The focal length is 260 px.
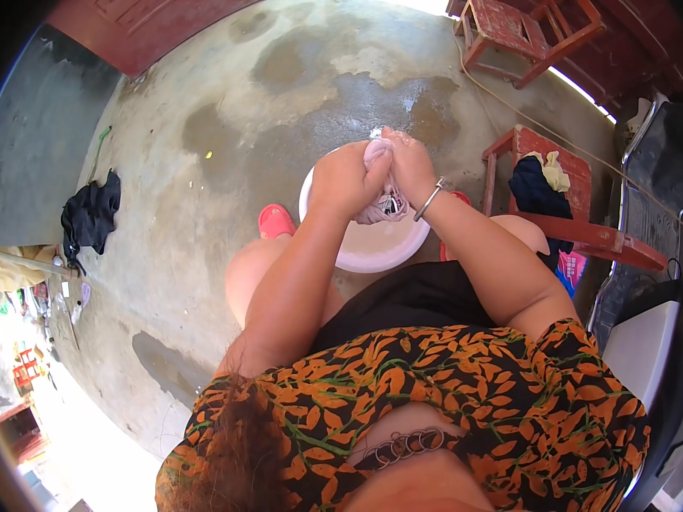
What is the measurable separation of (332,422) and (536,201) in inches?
20.54

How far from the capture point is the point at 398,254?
0.711m

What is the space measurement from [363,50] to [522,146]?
67.9 cm

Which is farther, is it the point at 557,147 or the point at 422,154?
the point at 557,147

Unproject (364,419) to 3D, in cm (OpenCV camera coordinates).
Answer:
(1.6, 12.6, 17.5)

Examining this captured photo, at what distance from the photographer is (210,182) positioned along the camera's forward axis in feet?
2.719

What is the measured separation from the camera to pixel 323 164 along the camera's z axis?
0.318 meters

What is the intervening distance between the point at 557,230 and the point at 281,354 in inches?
19.42

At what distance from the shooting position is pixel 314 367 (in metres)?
0.238

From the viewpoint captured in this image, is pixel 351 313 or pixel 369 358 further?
pixel 351 313

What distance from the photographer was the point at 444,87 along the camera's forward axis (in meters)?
0.767

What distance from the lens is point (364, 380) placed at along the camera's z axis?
0.215 metres

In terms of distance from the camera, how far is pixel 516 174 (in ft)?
1.482

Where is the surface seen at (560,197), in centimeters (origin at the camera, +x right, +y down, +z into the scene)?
(45.1, -12.9, 39.7)

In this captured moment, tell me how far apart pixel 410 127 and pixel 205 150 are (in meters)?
0.730

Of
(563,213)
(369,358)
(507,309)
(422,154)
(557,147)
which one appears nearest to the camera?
(369,358)

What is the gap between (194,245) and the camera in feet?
2.727

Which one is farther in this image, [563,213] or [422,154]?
[563,213]

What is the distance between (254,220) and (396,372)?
0.731 m

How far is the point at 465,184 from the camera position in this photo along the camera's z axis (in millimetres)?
777

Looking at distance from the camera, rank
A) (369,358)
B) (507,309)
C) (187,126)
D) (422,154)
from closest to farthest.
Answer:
1. (369,358)
2. (507,309)
3. (422,154)
4. (187,126)

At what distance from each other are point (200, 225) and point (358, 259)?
57.2 cm

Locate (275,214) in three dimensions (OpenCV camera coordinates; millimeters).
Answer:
(-200, -124, 773)
